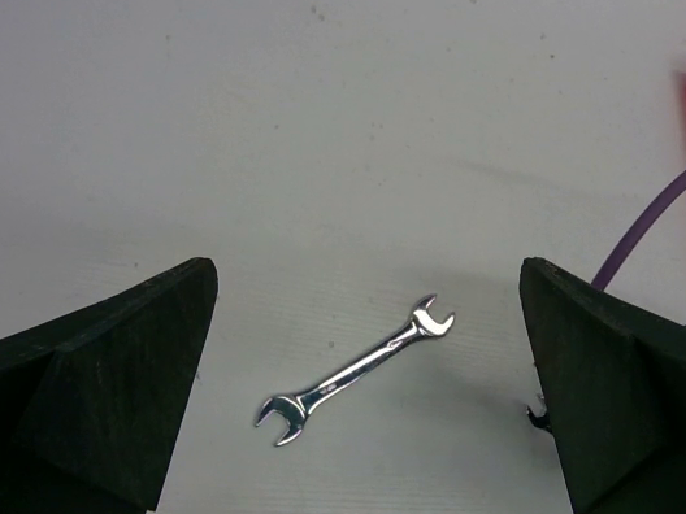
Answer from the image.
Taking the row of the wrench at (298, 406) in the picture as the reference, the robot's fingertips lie above it.
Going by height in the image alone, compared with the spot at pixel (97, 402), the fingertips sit higher.
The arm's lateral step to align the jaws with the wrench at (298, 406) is 0.057 metres left.
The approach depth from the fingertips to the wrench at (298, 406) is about 0.039 metres.
